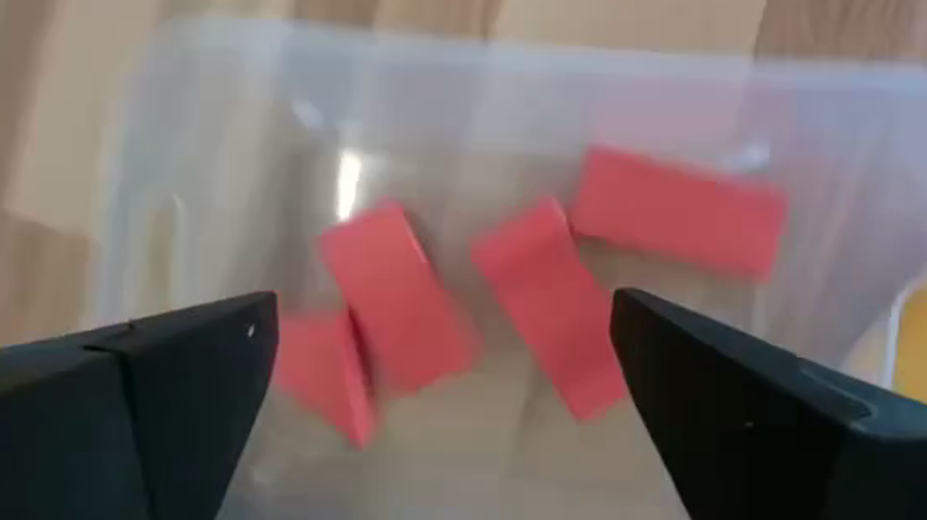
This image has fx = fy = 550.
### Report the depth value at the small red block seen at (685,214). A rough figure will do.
about 17 cm

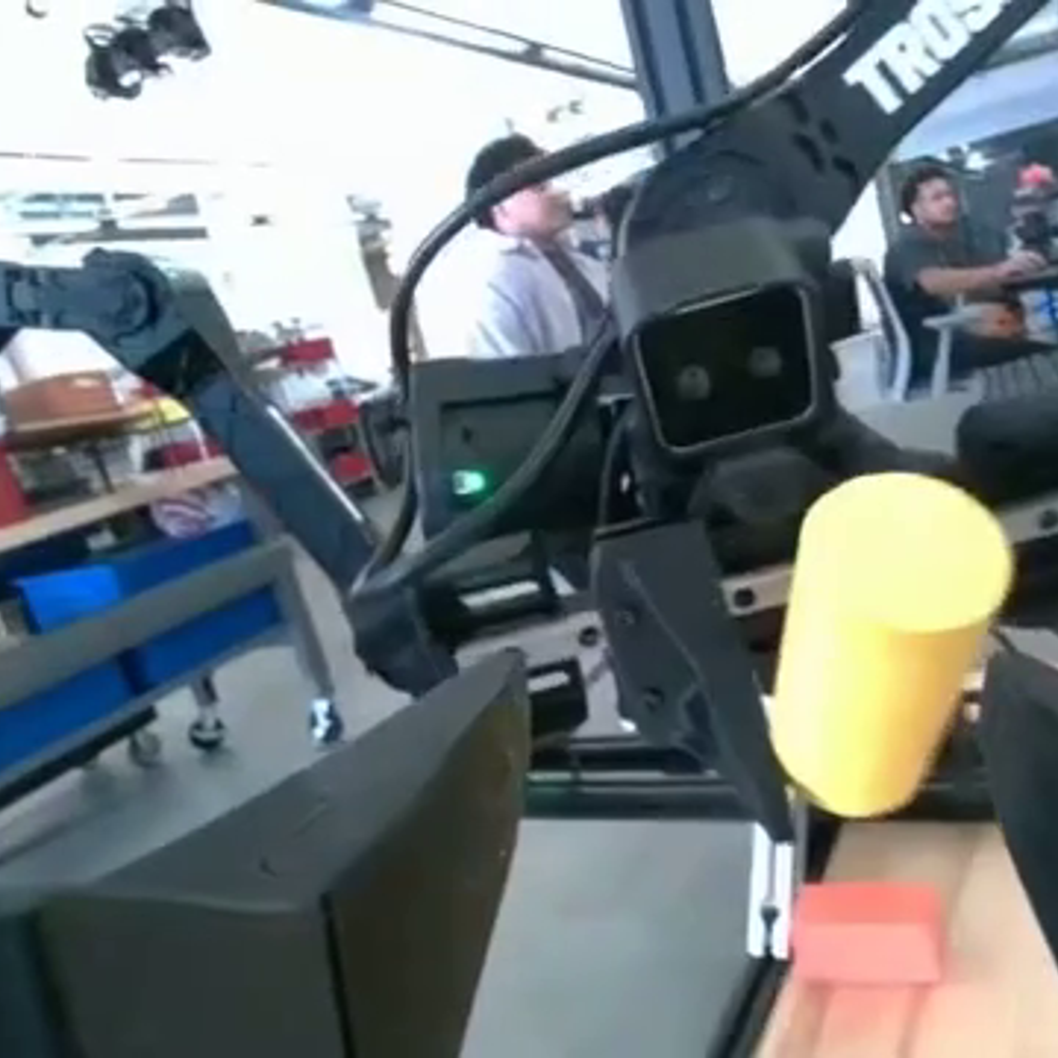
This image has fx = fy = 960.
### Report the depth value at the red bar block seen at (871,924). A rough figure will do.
about 40 cm

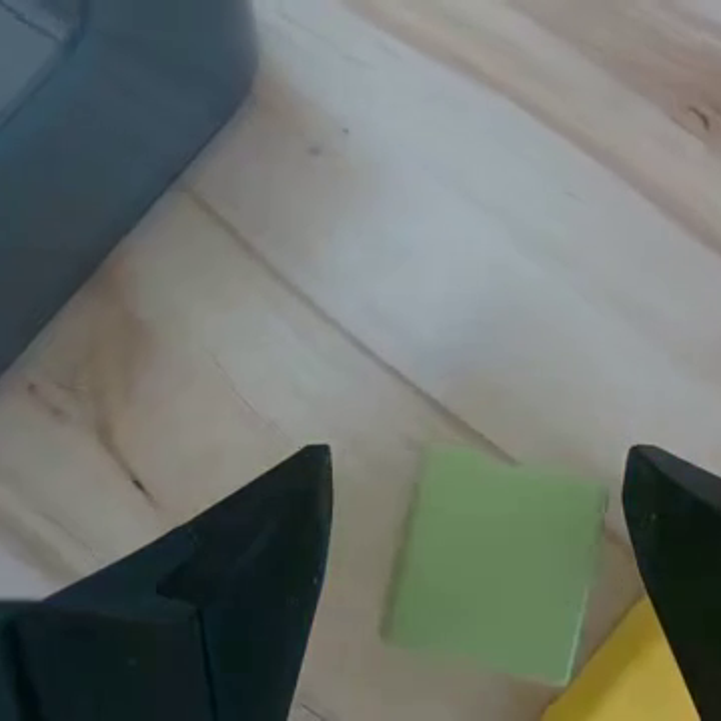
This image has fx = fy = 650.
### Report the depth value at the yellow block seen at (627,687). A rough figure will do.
about 11 cm

